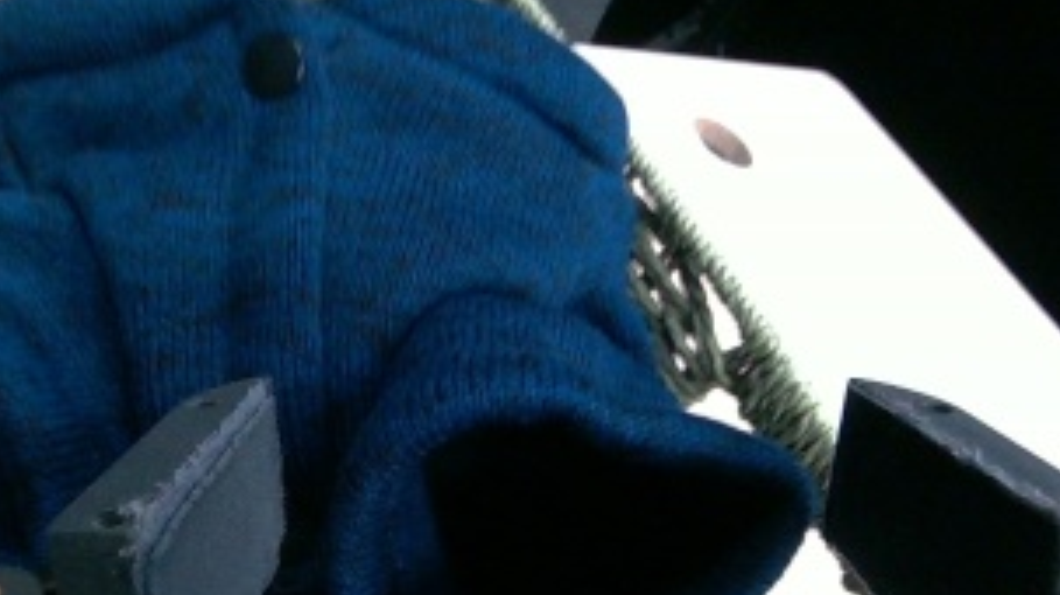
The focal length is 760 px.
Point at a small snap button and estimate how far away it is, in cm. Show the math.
Location: (274, 54)
Edges: (274, 33), (274, 96)
Size in the image = 96 - 33 = 63 px
Physical size ≈ 1.2 cm
Depth = focal length · physical size / size in the image = 760 · 1.2 / 63 = 14.5 cm
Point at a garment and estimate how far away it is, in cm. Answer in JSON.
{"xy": [302, 190], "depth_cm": 13.0}
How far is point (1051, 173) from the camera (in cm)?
116.0
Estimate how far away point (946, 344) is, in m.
0.48
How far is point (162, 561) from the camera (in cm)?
6.6
